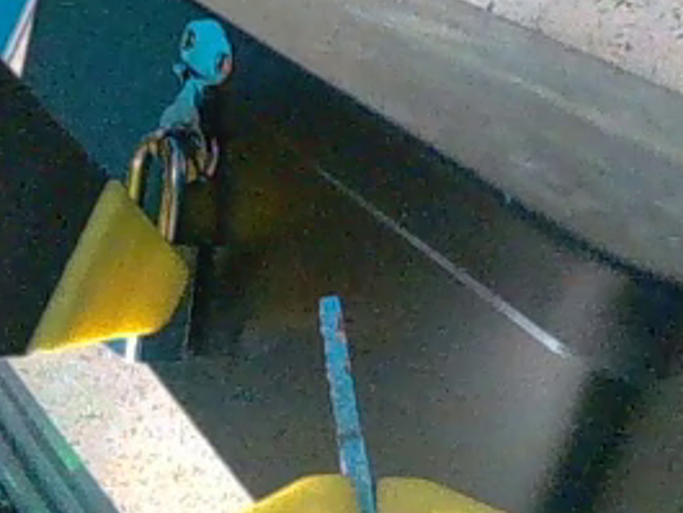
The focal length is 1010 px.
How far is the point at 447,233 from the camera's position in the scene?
16.1 cm

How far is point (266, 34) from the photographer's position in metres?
0.203

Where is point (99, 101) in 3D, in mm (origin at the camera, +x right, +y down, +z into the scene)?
(-61, -39, 254)

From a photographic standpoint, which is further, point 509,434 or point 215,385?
point 215,385

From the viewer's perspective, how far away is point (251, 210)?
20.5 cm

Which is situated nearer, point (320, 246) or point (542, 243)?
point (542, 243)

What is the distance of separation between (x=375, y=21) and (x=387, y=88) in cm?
8.4

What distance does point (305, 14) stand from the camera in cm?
24.0

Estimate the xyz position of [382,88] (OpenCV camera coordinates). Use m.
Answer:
(0.008, -0.032, 0.190)

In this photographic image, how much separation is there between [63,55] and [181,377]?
9.4 centimetres

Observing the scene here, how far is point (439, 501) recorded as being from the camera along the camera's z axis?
0.283ft

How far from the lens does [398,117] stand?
0.173m

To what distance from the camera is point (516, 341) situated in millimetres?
154

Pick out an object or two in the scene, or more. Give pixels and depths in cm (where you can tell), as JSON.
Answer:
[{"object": "padlock", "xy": [173, 181], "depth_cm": 21.5}, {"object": "key", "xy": [346, 390]}]

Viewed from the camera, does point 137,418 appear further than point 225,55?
Yes

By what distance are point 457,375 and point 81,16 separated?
14.9cm

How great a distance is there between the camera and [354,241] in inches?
7.09

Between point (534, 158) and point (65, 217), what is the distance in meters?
0.085
